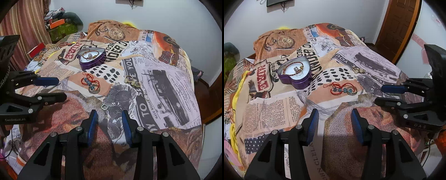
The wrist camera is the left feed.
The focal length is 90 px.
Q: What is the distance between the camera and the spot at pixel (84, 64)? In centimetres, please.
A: 23.9 centimetres.
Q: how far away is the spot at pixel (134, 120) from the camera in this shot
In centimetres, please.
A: 9.2 centimetres.
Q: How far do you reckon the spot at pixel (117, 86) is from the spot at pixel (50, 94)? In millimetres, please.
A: 124 millimetres.
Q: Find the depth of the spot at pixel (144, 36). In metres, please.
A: 0.550 metres.
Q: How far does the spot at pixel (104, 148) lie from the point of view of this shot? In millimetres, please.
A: 86 millimetres.
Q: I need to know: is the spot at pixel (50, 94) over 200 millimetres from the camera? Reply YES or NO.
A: NO.
